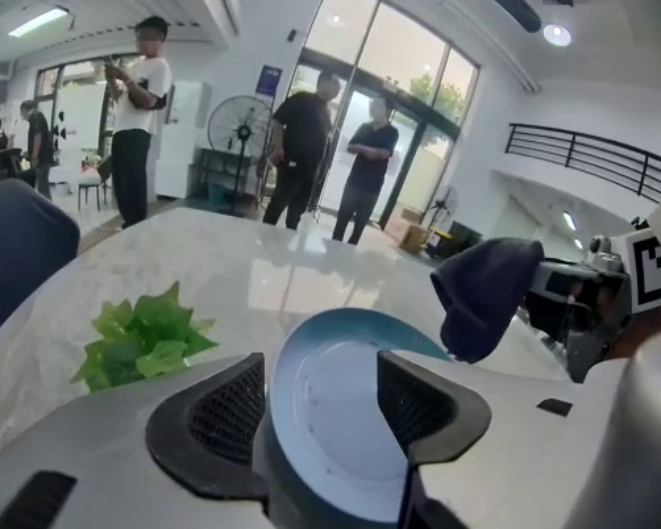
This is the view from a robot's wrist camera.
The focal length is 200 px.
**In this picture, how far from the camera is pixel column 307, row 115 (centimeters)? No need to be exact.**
129 cm.

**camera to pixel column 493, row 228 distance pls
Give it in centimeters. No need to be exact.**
469 cm.

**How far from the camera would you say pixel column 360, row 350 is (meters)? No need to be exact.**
0.25 m.

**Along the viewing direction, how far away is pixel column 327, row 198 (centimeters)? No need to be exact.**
363 cm.

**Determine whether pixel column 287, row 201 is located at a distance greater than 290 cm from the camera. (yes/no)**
No.

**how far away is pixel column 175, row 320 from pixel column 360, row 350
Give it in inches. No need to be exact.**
8 in.

